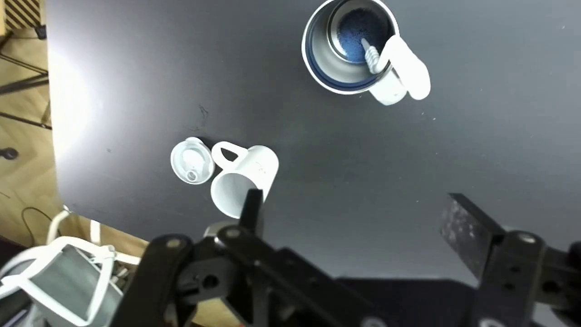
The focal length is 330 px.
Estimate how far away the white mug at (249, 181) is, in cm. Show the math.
True size ≈ 9.1 cm
Edge pixels: (215, 178), (271, 184)
Size in the image = √((271 - 215)² + (184 - 178)²) = 56 px
Distance = focal length × true size / size in the image = 330 × 9.1 / 56 = 53.6 cm
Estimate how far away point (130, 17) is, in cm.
55.8
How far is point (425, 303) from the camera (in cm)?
8.6
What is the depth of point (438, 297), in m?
0.088
